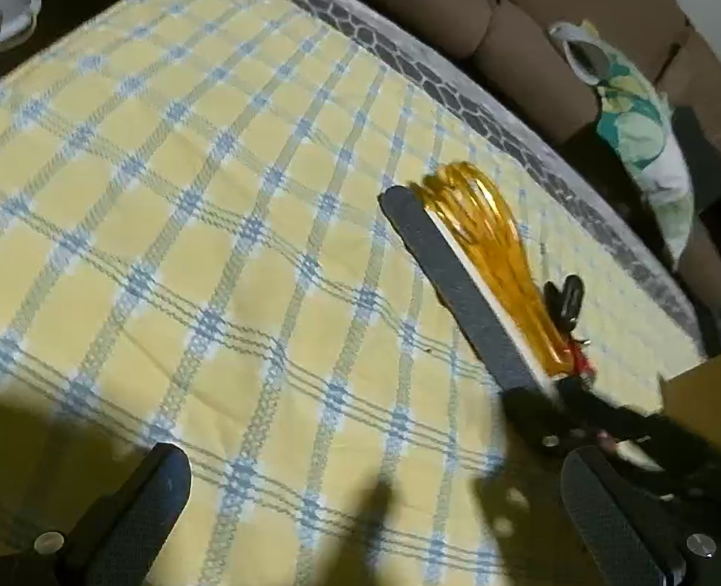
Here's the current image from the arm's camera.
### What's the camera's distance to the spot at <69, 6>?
Close to 66.2 centimeters.

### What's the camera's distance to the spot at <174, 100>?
Close to 18.8 centimeters.

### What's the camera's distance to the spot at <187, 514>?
Close to 11.4 centimeters.

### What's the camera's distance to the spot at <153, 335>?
Close to 13.5 centimeters.

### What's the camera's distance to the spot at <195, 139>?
Close to 18.4 centimeters.

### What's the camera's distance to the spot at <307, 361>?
Close to 16.3 centimeters.

